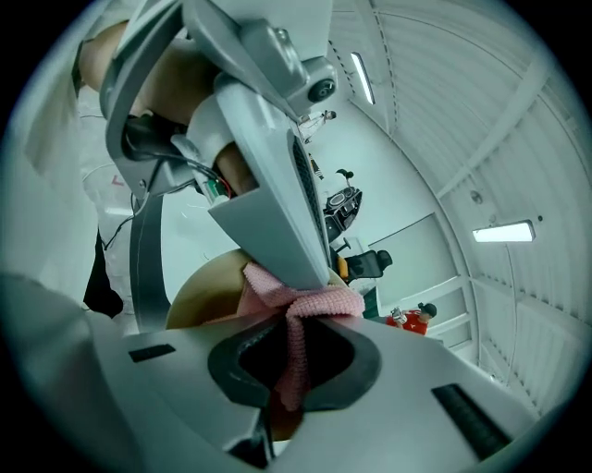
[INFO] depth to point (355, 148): 312 centimetres
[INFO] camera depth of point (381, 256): 195 centimetres
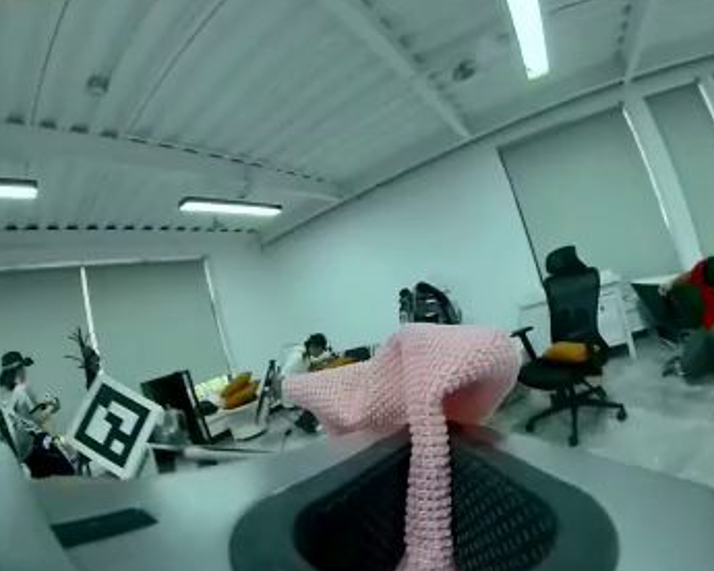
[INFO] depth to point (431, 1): 152 centimetres
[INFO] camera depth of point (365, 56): 194 centimetres
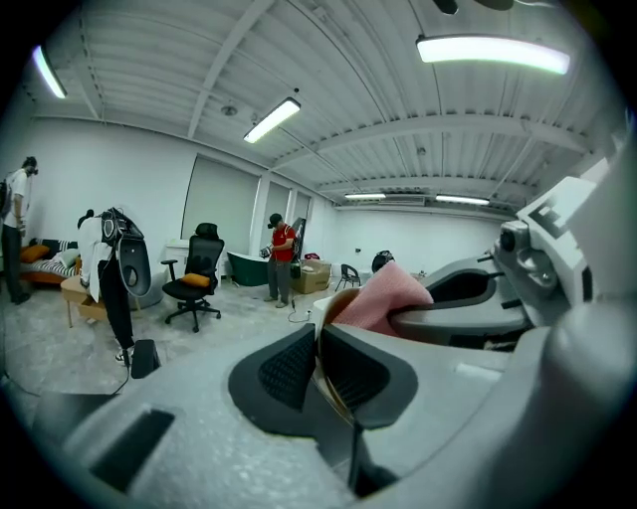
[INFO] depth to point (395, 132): 154 centimetres
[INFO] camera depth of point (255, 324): 170 centimetres
